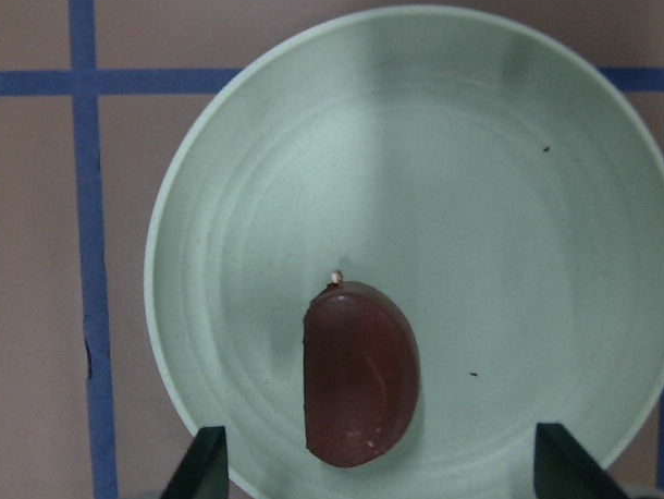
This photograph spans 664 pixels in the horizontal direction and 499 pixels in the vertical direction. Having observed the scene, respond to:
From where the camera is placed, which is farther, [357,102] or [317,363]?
[357,102]

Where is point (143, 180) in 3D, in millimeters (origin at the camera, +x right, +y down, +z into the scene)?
(-75, -27, 201)

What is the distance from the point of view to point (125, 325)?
205 mm

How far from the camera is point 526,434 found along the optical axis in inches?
8.12

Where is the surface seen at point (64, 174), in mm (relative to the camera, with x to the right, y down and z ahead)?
(-106, -29, 200)

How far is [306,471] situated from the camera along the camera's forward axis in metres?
0.200

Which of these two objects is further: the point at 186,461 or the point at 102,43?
the point at 102,43

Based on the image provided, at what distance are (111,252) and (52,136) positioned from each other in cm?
5.0

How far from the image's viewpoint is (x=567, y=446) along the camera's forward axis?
12.8 centimetres

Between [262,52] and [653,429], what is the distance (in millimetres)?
228

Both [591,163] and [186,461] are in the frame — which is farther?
[591,163]

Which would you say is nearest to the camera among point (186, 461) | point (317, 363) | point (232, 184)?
point (186, 461)

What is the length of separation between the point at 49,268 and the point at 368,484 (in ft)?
0.509

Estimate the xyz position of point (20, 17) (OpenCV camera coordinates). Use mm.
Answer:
(-121, -89, 196)

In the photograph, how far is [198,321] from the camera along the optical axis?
194 millimetres

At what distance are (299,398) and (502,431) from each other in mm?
85

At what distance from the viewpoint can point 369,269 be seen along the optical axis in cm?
20.3

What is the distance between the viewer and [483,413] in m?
0.208

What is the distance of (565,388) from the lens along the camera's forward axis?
0.675ft

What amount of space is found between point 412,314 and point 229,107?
0.349 feet

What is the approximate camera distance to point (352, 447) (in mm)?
171

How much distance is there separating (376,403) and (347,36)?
5.01 inches

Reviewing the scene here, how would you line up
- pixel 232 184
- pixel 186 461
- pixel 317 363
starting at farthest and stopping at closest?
pixel 232 184 > pixel 317 363 > pixel 186 461
